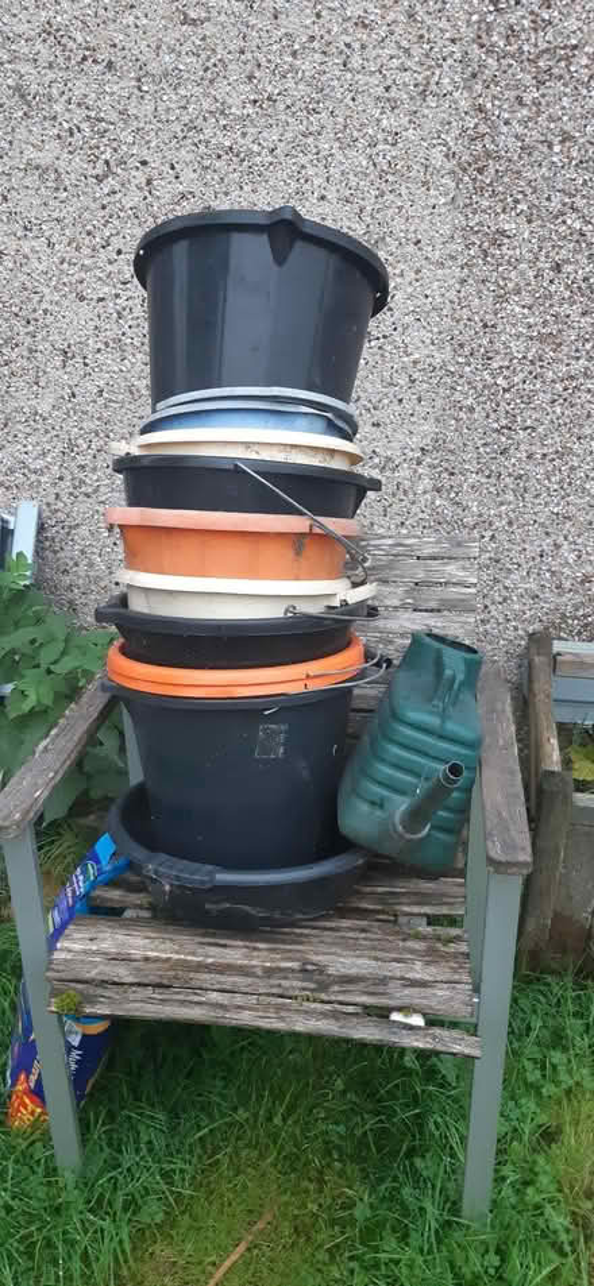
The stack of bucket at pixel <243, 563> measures 12 in across.
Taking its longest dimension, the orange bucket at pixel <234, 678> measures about 12 in.
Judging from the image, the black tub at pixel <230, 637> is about 14 in long.
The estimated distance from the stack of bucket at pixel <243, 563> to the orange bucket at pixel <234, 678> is 5 in.
